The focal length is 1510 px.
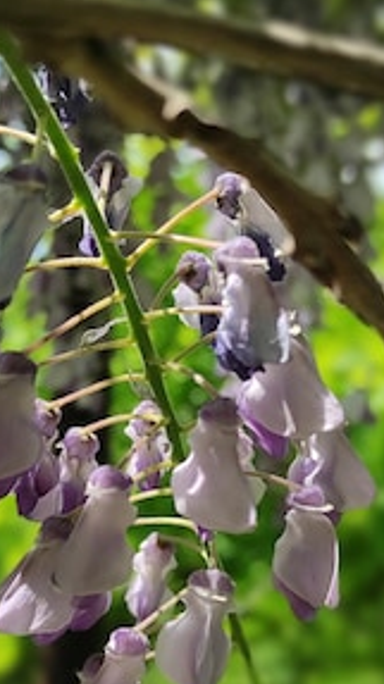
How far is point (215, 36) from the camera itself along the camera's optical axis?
23 centimetres

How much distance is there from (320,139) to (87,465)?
691 mm

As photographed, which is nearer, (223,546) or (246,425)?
(246,425)

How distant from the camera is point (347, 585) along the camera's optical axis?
1.14 m

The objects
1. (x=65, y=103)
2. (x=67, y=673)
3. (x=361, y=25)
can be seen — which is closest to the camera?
(x=65, y=103)

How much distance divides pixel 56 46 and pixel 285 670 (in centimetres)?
95

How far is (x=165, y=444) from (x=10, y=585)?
59mm

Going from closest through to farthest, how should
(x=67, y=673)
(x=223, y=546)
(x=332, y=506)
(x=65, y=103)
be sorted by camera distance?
1. (x=332, y=506)
2. (x=65, y=103)
3. (x=223, y=546)
4. (x=67, y=673)

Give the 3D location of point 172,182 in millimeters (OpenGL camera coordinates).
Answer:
(-7, 57, -548)

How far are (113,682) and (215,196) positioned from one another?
0.36ft

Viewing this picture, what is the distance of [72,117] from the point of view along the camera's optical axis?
401 mm

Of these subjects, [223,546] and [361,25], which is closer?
[223,546]

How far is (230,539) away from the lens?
50 centimetres

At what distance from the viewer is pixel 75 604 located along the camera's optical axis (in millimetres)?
337

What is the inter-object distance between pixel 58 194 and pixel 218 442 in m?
0.08

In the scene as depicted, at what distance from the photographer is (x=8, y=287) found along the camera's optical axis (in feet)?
1.00

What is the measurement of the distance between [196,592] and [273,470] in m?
0.07

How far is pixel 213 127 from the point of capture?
0.26 m

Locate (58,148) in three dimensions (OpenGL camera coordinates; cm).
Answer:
(-3, 4, -31)

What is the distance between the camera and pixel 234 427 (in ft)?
1.05

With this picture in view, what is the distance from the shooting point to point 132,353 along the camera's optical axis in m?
0.38

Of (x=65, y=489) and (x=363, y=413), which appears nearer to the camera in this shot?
(x=65, y=489)

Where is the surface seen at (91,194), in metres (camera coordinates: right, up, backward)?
(-0.02, 0.03, -0.32)
